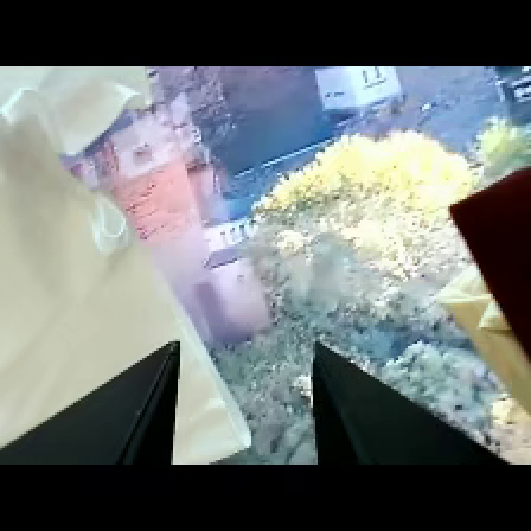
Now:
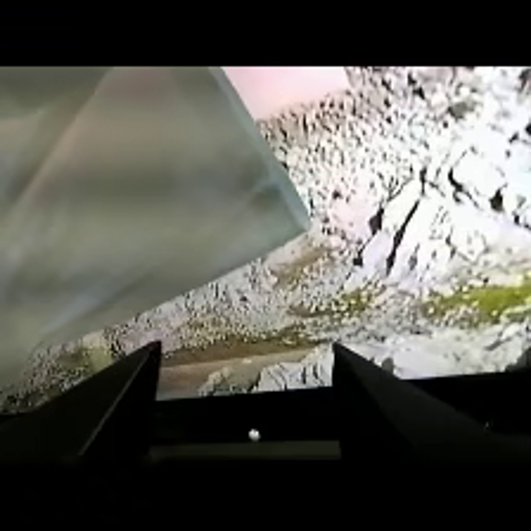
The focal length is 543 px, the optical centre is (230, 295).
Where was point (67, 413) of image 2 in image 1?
on the gripper
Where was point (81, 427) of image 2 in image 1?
on the gripper
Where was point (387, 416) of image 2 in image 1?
on the gripper
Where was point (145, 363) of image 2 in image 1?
on the gripper
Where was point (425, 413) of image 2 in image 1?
on the gripper
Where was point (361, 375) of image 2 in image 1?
on the gripper
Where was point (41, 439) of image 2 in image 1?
on the gripper
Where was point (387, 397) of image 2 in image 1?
on the gripper
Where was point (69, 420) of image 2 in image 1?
on the gripper
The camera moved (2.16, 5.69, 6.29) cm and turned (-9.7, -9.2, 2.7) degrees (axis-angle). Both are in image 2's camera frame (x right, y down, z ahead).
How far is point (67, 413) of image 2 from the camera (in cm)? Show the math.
Same point in image 1: it moves with the camera, so can't triangulate
Depth by eye ~ 11.5 cm
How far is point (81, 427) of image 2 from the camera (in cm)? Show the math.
Same point in image 1: it moves with the camera, so can't triangulate
Depth by eye ~ 11.0 cm
